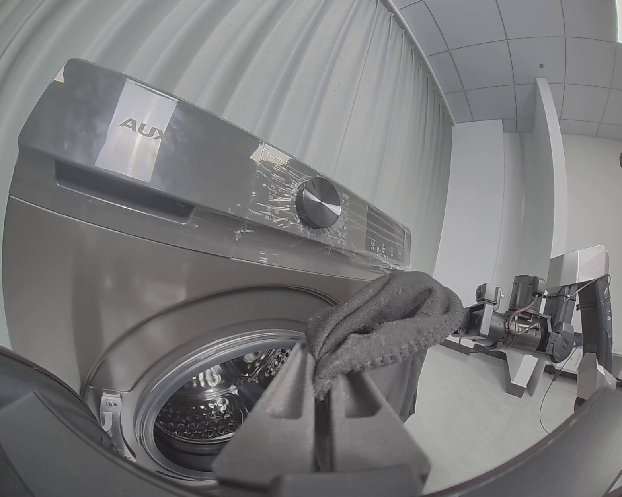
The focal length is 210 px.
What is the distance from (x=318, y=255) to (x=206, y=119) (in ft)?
0.64

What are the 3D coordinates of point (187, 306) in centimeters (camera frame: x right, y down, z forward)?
(-12.1, 5.9, 18.3)

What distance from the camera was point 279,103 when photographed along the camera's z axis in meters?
0.72

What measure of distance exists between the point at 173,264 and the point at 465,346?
2766mm

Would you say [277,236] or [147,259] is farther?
[277,236]

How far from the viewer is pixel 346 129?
38.31 inches

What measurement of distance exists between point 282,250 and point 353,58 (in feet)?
4.49

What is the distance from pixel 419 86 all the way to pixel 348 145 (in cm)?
141.5

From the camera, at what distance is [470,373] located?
1.39 m

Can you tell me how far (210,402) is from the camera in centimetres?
47.7

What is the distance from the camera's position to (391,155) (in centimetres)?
128.2

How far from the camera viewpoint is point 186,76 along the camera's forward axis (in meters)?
0.49

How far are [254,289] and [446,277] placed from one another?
8.392ft

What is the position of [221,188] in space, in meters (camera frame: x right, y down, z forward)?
(-0.079, -0.052, 0.168)

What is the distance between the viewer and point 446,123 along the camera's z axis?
2.09 m

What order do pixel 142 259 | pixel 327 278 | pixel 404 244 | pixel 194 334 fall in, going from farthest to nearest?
pixel 404 244
pixel 327 278
pixel 194 334
pixel 142 259

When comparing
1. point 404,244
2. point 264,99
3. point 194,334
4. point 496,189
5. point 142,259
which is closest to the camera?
point 142,259

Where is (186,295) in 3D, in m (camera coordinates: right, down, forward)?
(-0.115, 0.045, 0.175)

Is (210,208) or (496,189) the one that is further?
(496,189)

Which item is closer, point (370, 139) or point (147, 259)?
point (147, 259)

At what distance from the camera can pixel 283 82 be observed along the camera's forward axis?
703 millimetres

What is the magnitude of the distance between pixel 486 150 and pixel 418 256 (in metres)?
1.80

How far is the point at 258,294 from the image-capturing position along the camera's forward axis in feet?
0.75
